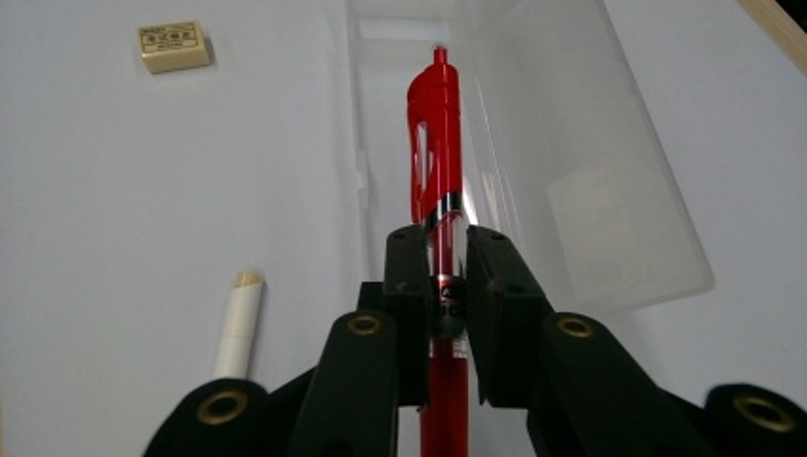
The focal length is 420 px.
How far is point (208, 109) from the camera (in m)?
0.224
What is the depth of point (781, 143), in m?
0.274
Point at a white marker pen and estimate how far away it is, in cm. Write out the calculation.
Pixel: (244, 296)
Endpoints: (224, 323), (254, 329)
Size in pixels = sqrt((254 - 224)^2 + (329 - 323)^2) = 31 px
Real size: about 1.3 cm
Distance from the camera = focal length * real size / size in pixels = 420 * 1.3 / 31 = 17.6 cm
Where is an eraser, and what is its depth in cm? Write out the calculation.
Pixel: (172, 42)
Endpoints: (141, 51), (205, 41)
Size in pixels = sqrt((205 - 141)^2 + (51 - 41)^2) = 65 px
Real size: about 3.3 cm
Distance from the camera = focal length * real size / size in pixels = 420 * 3.3 / 65 = 21.3 cm
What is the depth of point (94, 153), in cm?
20.5
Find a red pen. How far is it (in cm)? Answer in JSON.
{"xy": [433, 96], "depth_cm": 10.2}
